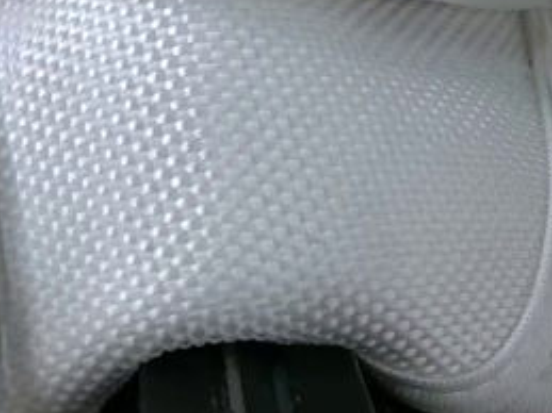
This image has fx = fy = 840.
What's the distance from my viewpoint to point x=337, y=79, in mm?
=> 77 millimeters
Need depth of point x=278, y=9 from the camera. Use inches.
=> 3.0 inches
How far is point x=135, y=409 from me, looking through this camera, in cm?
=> 6.7 centimeters
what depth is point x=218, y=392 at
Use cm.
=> 6.6 centimeters
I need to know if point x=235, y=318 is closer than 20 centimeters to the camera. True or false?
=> true
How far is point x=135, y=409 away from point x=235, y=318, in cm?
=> 1.1 centimeters
